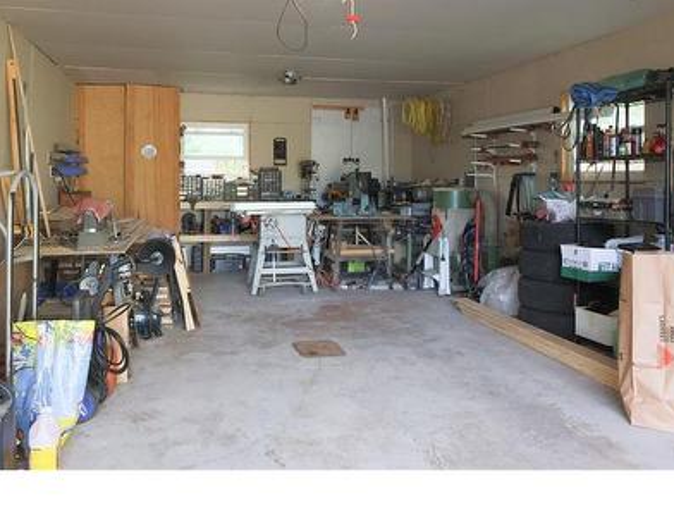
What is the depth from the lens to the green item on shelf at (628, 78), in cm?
414.1
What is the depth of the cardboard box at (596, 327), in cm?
406.6
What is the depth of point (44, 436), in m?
2.41
